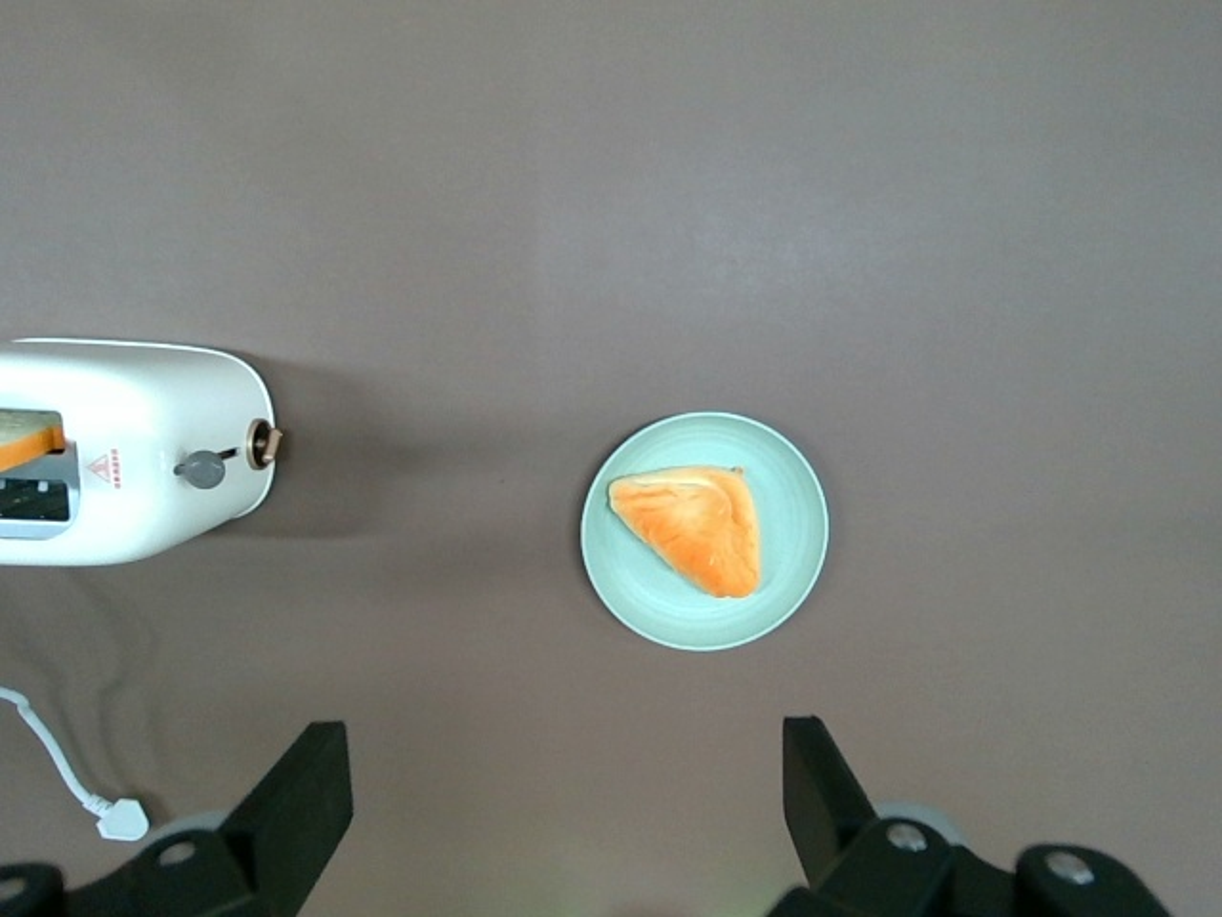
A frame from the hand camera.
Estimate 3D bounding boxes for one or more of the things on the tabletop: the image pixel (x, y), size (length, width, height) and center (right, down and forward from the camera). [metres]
- light green plate: [653, 602], [0.196, 0.194, 0.017], [0.077, 0.060, 0.604] m

